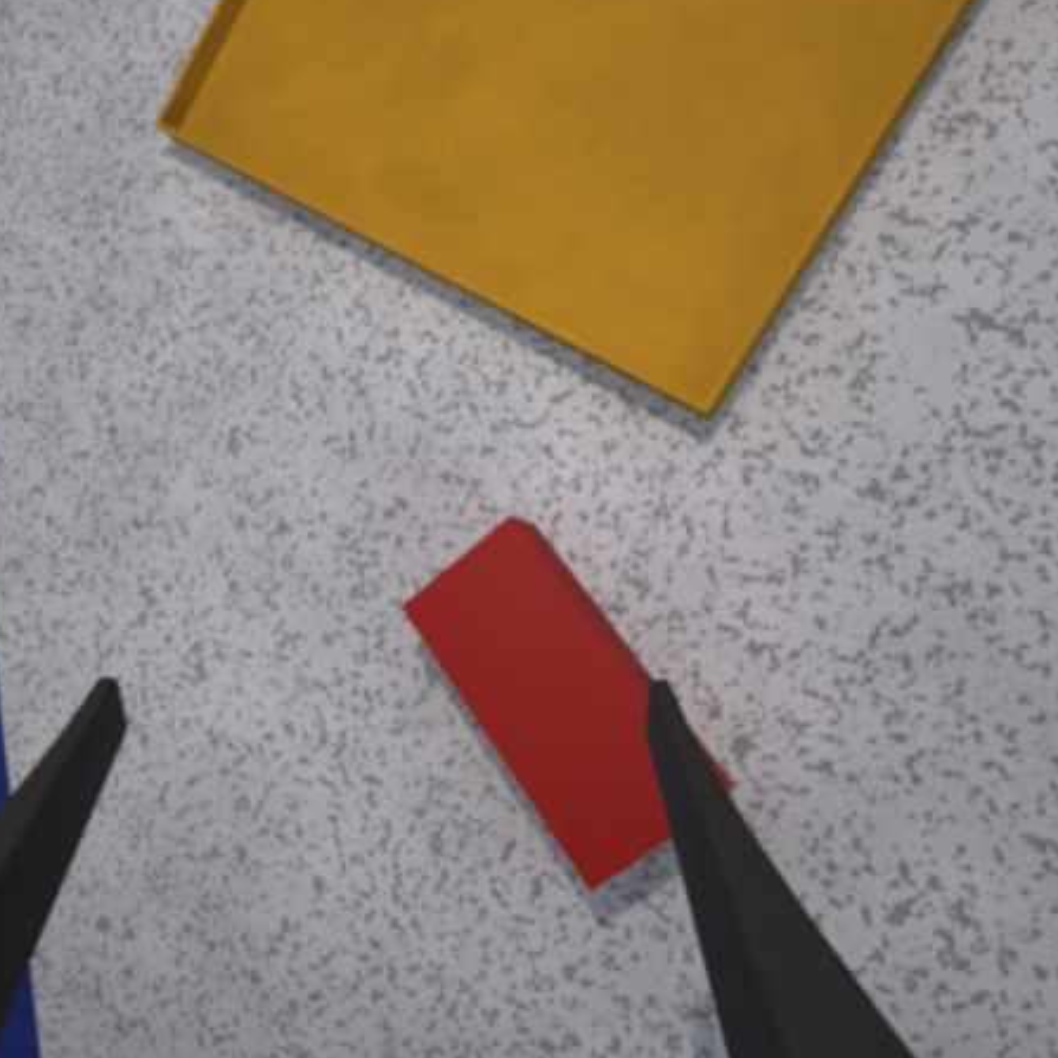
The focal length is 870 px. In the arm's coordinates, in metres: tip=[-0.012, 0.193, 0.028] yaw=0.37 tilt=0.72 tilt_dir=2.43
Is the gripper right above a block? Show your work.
Block: at (550, 694)
Where the gripper would land, going straight down: (585, 659)
Offset right in the picture ≈ -0.010 m
Offset up in the picture ≈ -0.010 m
Picture right, in the arm's axes = (cos(yaw), sin(yaw)) = (cos(0.37), sin(0.37)) = (0.932, 0.362)
Picture up, in the arm's axes = (-sin(yaw), cos(yaw)) = (-0.362, 0.932)
Move = offset right · picture right + offset up · picture up = -0.010 · (0.932, 0.362) + (-0.010) · (-0.362, 0.932) = (-0.006, -0.013) m
Goal = tip + move = (-0.012, 0.193) + (-0.006, -0.013) = (-0.018, 0.180) m
Length of the move = √((-0.006)² + (-0.013)²) = 0.014 m
Lined up (within 0.02 m)? 0.014 < 0.02, so yes
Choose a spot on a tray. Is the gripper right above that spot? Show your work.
Tray: at (583, 112)
Where the gripper would land, going straight down: (585, 659)
Offset right in the picture ≈ -0.001 m
Offset up in the picture ≈ 0.173 m
Picture right, in the arm's axes = (cos(yaw), sin(yaw)) = (cos(0.37), sin(0.37)) = (0.932, 0.362)
Picture up, in the arm's axes = (-sin(yaw), cos(yaw)) = (-0.362, 0.932)
Move = offset right · picture right + offset up · picture up = -0.001 · (0.932, 0.362) + 0.173 · (-0.362, 0.932) = (-0.064, 0.161) m
Goal = tip + move = (-0.012, 0.193) + (-0.064, 0.161) = (-0.076, 0.354) m
Length of the move = √((-0.064)² + 0.161²) = 0.173 m
Lined up (within 0.02 m)? 0.173 ≥ 0.02, so no
